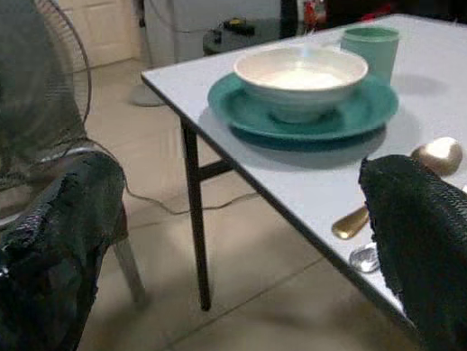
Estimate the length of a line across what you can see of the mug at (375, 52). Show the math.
Physical size ~ 7.5 cm
Opposite edges: (340, 45), (395, 56)
Size in the image = sqrt((395 - 340)**2 + (56 - 45)**2) = 56 px
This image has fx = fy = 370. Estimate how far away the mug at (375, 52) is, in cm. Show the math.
Depth = focal length * physical size / size in the image = 370 * 7.5 / 56 = 49.6 cm
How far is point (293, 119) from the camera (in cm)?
42.8
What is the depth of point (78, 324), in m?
0.074
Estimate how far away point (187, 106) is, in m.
0.523
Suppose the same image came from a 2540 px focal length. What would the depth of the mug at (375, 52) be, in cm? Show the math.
Depth = focal length * physical size / size in the image = 2540 * 7.5 / 56 = 340.2 cm
